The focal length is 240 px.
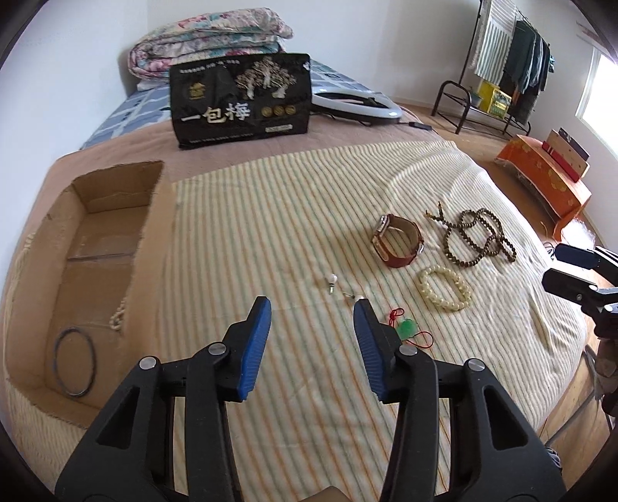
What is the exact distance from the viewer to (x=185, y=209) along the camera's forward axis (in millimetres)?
253

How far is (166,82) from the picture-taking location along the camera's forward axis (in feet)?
2.320

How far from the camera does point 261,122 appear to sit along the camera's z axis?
1.141 ft

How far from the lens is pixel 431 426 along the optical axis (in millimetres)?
42

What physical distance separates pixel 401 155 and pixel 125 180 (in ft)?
1.381

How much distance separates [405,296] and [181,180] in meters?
0.305

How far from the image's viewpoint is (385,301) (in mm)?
209

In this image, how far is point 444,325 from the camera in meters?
0.196

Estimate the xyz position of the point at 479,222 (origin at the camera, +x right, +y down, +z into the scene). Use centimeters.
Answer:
(25.9, -4.2, 29.3)

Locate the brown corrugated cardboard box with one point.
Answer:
[96, 247]

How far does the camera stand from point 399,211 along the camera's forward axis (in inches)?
11.04

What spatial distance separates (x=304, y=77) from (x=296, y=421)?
1.472 ft

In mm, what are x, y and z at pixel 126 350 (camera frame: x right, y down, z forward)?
(-112, 63, 105)

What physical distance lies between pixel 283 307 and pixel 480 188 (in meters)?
0.408

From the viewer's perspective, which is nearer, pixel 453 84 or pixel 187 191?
pixel 187 191

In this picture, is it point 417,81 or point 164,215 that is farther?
point 417,81

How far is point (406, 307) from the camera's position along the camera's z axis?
0.677 ft

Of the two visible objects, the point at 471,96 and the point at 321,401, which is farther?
the point at 471,96
